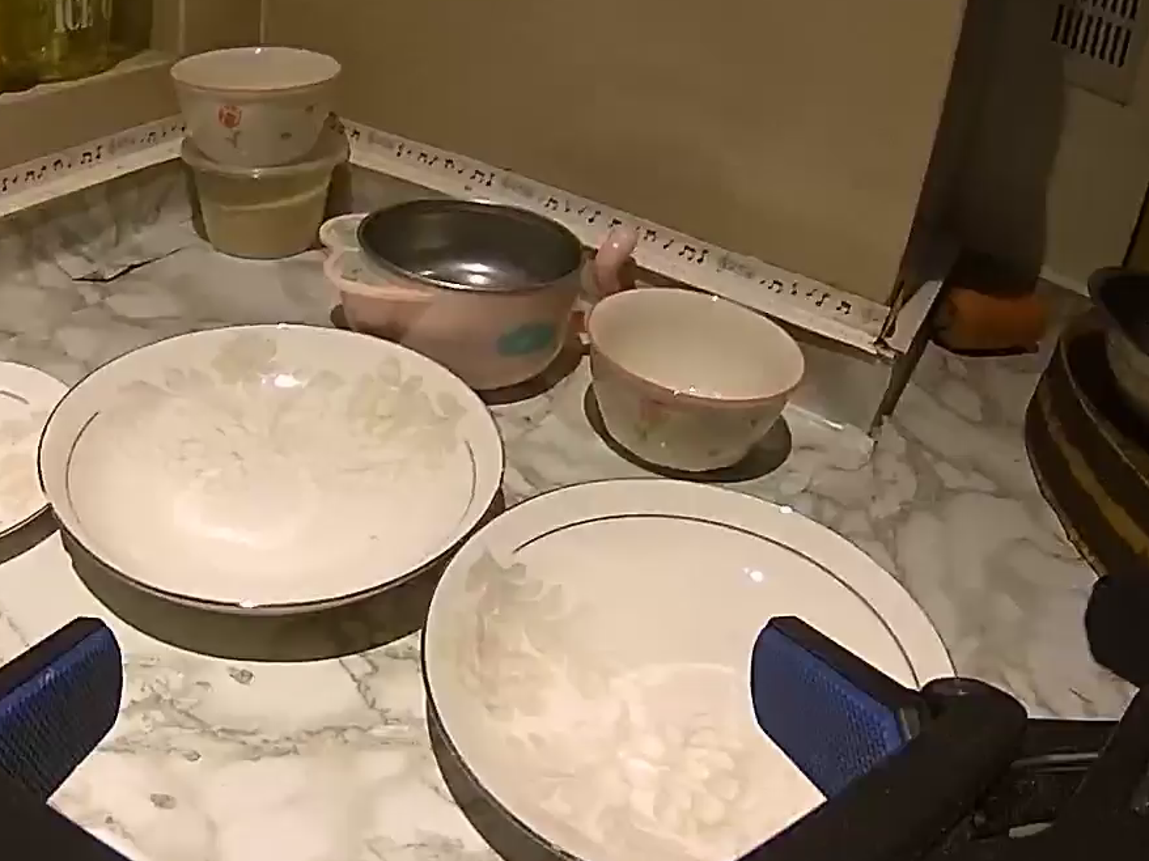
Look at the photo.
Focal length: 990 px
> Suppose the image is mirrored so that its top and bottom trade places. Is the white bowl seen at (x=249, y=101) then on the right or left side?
Left
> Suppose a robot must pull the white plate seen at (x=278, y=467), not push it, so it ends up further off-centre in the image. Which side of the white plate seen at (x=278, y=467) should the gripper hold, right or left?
Left
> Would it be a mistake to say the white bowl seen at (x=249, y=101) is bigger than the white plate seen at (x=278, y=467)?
Yes
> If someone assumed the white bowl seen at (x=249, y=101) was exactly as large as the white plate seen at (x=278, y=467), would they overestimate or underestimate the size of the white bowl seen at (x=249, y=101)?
Overestimate
